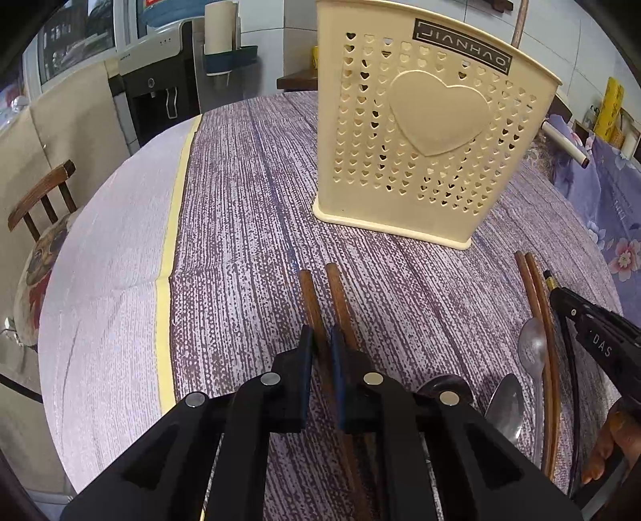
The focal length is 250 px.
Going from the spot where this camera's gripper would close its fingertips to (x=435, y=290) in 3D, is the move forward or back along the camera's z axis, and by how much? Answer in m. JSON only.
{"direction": "forward", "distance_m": 0.021}

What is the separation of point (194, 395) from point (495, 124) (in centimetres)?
18.8

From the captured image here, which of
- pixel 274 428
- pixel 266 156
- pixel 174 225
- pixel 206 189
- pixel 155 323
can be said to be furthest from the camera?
pixel 266 156

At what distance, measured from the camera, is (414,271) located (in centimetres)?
16.0

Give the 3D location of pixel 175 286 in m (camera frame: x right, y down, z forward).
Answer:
(-0.096, 0.011, 0.141)

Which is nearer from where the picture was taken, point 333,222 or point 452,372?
point 452,372

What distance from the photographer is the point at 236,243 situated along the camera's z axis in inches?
6.57

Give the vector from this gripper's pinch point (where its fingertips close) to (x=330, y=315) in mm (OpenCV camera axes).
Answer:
(5, -8, 8)

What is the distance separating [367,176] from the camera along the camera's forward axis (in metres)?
0.148

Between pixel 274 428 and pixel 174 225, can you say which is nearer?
pixel 274 428

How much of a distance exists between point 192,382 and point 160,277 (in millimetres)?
78

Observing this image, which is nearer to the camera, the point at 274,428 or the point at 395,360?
the point at 274,428

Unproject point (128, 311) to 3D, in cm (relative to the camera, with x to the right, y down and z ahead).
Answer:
(-13.1, 2.9, 12.7)

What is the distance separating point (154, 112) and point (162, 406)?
86.1cm

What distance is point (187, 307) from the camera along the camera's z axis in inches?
5.30

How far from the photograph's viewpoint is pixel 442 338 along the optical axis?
0.132m

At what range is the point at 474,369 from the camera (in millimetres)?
119

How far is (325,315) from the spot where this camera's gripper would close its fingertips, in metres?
0.012

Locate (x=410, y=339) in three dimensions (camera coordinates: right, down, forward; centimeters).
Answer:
(5.1, 4.0, 13.1)

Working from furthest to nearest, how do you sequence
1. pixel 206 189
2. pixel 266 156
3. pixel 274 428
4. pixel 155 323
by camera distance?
pixel 266 156, pixel 206 189, pixel 155 323, pixel 274 428

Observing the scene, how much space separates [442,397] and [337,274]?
10.0cm

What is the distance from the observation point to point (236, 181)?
0.690ft

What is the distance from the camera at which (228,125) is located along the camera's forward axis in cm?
29.2

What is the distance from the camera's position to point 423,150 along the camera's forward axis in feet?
0.396

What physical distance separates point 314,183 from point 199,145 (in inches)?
6.96

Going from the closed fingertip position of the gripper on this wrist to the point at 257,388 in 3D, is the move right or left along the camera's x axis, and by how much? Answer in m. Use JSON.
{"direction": "left", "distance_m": 0.021}

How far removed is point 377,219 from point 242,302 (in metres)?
0.110
